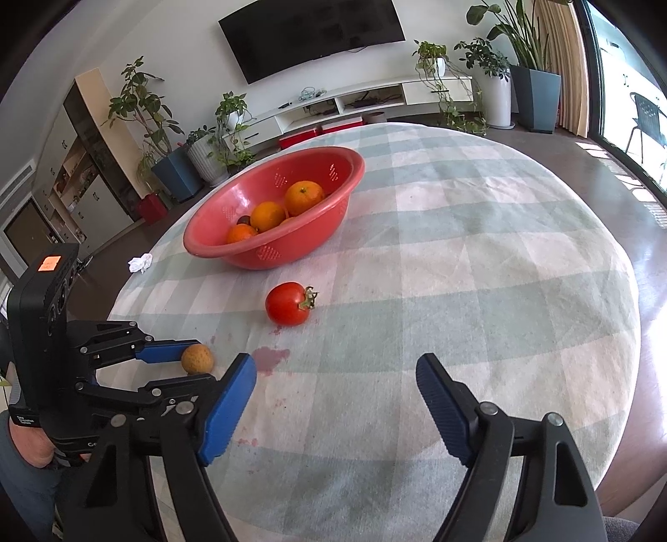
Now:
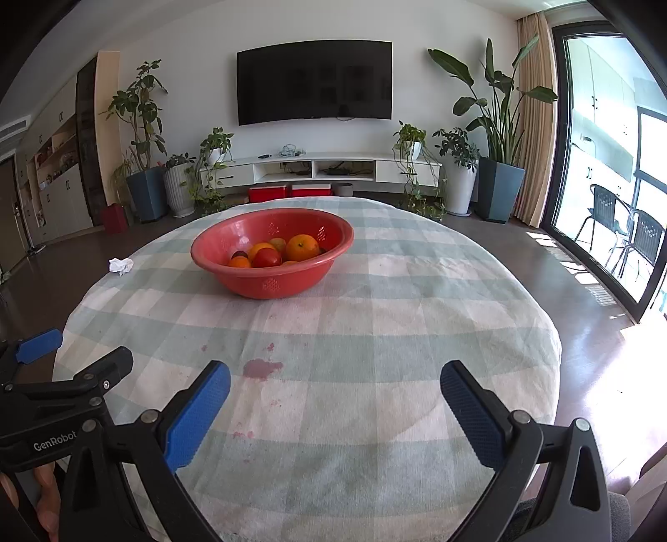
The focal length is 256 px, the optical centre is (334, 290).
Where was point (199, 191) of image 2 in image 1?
[229, 157]
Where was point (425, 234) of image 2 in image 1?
[463, 150]
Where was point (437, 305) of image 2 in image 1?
[487, 245]
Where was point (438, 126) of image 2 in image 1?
[457, 39]
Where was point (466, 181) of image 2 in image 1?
[502, 91]
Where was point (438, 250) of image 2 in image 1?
[481, 168]
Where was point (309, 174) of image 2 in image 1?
[336, 111]
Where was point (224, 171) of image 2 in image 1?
[247, 131]
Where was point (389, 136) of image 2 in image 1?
[408, 57]
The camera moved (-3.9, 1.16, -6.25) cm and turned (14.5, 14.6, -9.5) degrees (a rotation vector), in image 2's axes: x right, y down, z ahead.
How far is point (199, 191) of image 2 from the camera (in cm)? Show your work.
Match in image 1: (229, 157)
Lens distortion: too large to triangulate
Depth: about 192.2 cm
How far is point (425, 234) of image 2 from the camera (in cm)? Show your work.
Match in image 1: (463, 150)
Lens distortion: too large to triangulate
Depth: about 43.1 cm
